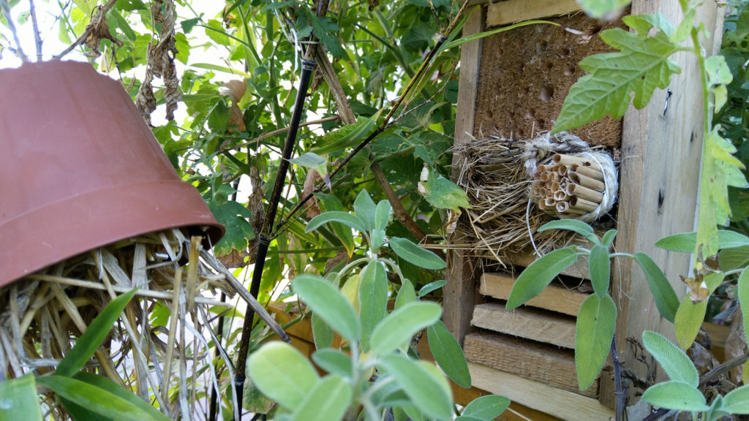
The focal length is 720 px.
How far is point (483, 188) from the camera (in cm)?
74.2
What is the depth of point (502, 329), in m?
0.750
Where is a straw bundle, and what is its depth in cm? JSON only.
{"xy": [526, 192], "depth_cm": 70.3}
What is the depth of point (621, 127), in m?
0.691
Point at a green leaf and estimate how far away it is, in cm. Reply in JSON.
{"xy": [618, 79], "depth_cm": 49.6}
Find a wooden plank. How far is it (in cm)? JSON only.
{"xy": [461, 259], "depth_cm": 76.5}
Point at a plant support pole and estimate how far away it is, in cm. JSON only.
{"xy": [268, 224], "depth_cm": 63.5}
